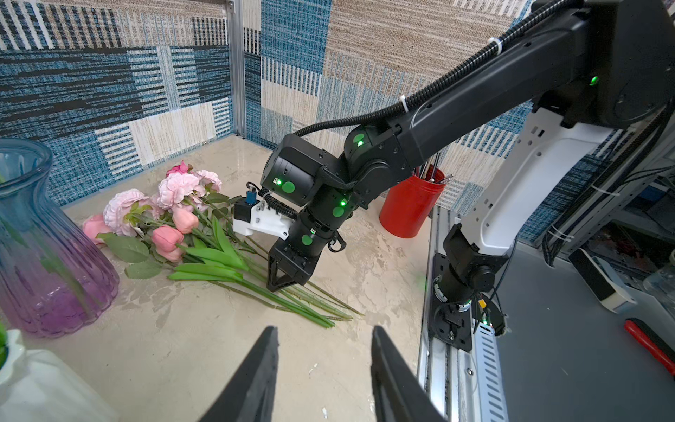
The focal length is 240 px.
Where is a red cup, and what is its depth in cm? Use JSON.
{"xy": [411, 199], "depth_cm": 53.1}
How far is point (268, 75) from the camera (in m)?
0.760
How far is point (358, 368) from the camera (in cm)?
35.0
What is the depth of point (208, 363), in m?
0.321
